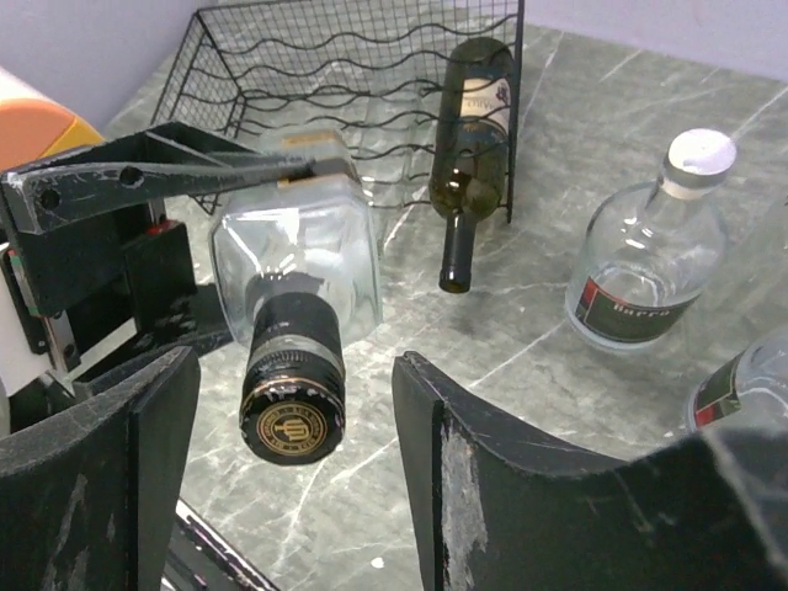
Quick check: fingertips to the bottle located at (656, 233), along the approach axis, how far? For the fingertips to be even with the bottle located at (656, 233), the arm must advance 18.5 centimeters.
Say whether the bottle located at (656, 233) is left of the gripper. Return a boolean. false
